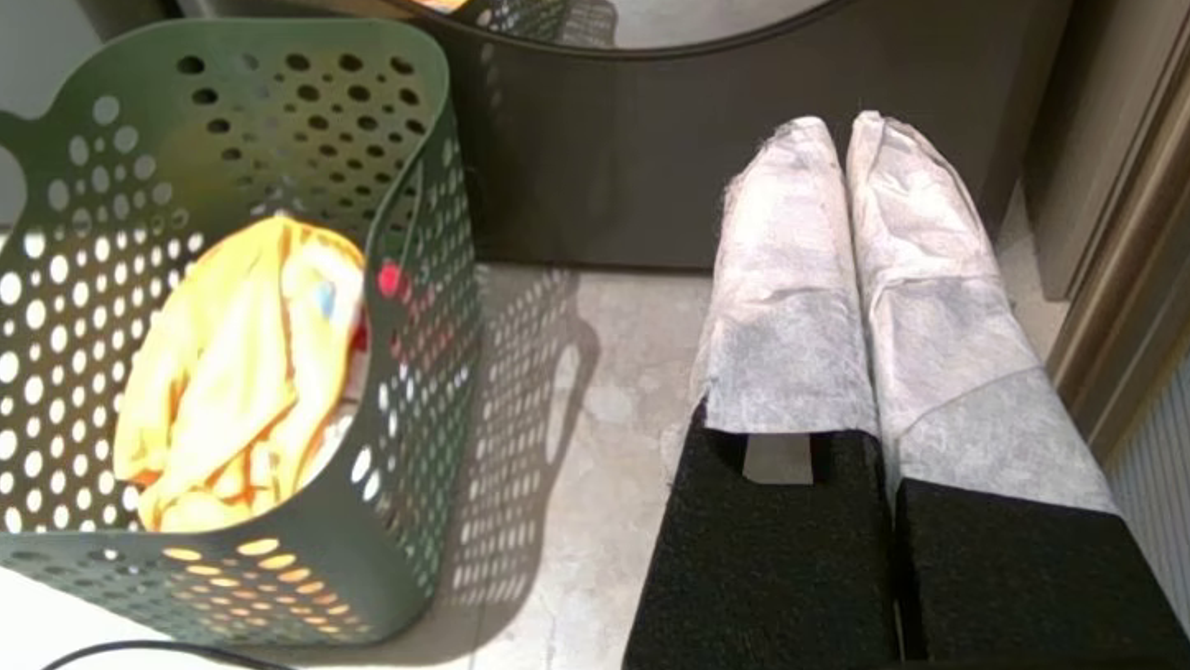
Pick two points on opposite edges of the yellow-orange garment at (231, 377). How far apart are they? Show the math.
Real span ≈ 14.0 cm
Edge pixels: (144, 342), (328, 416)
Apparent span = √((328 − 144)² + (416 − 342)²) = 198 px
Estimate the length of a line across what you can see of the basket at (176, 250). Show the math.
Real span ≈ 39.9 cm
Edge pixels: (157, 628), (189, 22)
Apparent span = √((189 − 157)² + (628 − 22)²) = 607 px
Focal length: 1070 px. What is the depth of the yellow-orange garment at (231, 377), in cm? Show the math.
Depth = focal length × real span / apparent span = 1070 × 14.0 / 198 = 75.7 cm
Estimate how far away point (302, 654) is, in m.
0.749
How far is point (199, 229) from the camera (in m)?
0.831
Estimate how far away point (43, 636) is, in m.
0.756
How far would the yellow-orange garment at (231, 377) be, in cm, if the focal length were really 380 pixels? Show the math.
Depth = focal length × real span / apparent span = 380 × 14.0 / 198 = 26.9 cm
